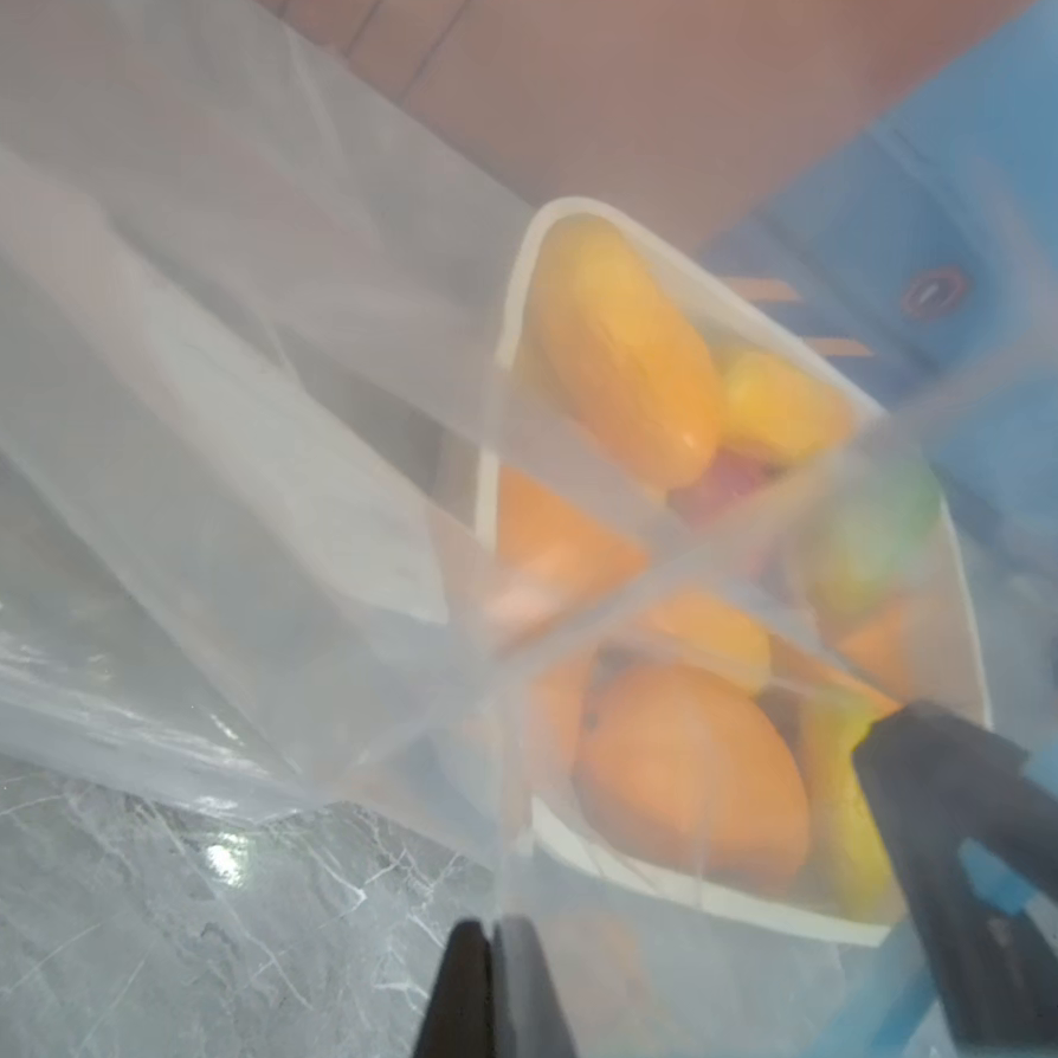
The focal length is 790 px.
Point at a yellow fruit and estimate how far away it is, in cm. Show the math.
Location: (629, 354)
Opposite edges: (541, 246), (706, 466)
Size in the image = √((706 - 541)² + (466 - 246)²) = 275 px
Physical size ≈ 11.2 cm
Distance = focal length · physical size / size in the image = 790 · 11.2 / 275 = 32.2 cm
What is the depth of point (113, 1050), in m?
0.233
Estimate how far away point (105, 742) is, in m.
0.254
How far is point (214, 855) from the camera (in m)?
0.265
